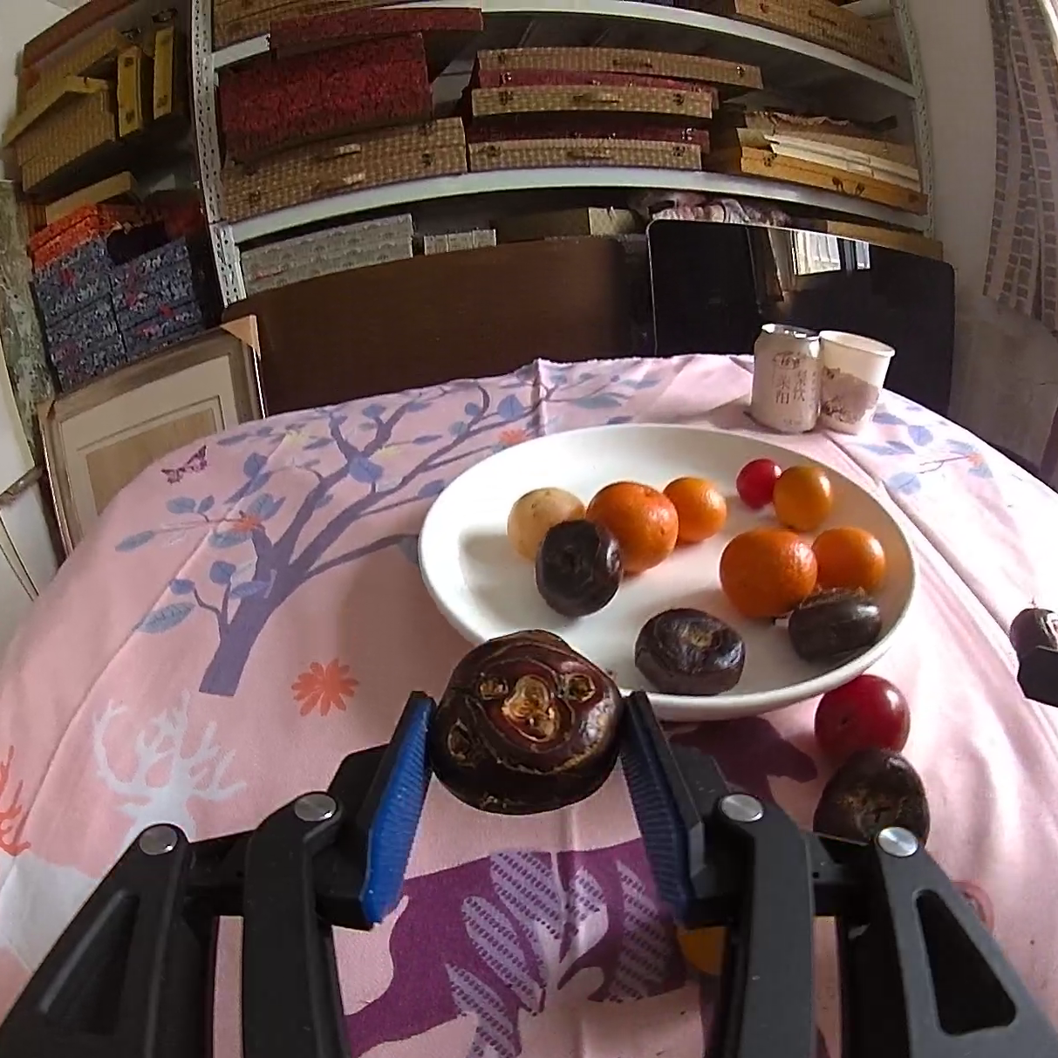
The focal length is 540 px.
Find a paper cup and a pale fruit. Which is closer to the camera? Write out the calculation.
Paper cup: pixel (850, 360), depth ≈ 37.6 cm
Pale fruit: pixel (535, 509), depth ≈ 26.9 cm
Comparison: 26.9 < 37.6
Closer to the camera: pale fruit
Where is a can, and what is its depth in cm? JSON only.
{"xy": [788, 351], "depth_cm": 38.7}
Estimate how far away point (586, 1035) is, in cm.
11.1
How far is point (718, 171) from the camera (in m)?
0.93
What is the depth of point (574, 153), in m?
0.89
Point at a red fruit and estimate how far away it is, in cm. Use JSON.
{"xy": [861, 714], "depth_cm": 15.8}
